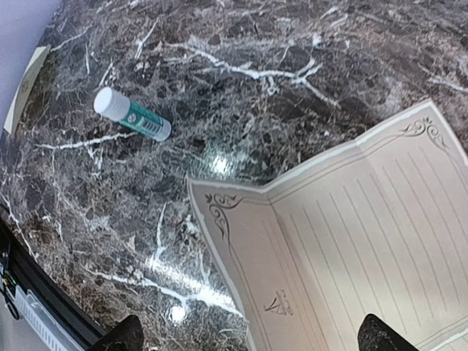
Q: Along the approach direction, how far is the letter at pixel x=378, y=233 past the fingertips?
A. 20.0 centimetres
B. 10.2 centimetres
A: B
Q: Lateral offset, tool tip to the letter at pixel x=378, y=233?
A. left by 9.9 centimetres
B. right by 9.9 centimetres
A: B
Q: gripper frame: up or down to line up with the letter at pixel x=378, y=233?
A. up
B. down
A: B
